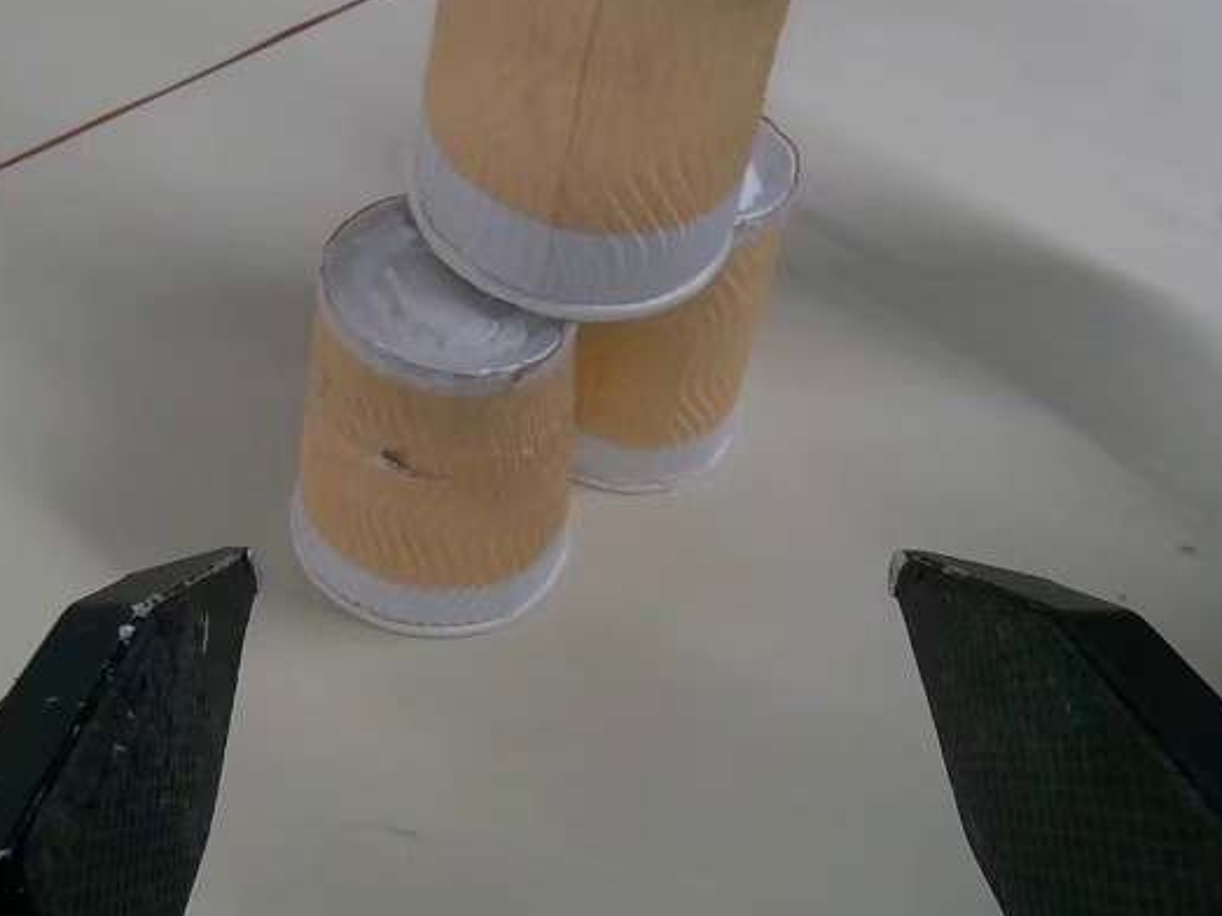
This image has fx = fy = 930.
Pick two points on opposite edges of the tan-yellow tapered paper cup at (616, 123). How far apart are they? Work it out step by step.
Actual span: about 6.1 cm
Endpoints: (426, 93), (749, 145)
Span in the image = sqrt((749 - 426)^2 + (145 - 93)^2) = 327 px
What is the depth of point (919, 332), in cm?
31.8
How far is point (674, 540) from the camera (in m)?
0.258
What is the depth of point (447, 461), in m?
0.190
